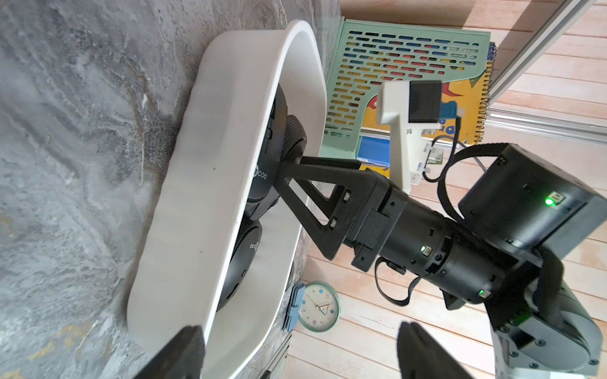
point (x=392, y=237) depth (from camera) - 20.5 cm.
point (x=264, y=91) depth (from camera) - 14.6 cm.
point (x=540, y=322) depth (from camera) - 18.9 cm.
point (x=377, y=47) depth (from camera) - 49.9 cm.
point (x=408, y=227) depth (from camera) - 20.5 cm.
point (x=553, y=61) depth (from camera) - 53.3 cm.
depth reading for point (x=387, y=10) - 52.7 cm.
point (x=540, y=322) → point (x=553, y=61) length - 58.6 cm.
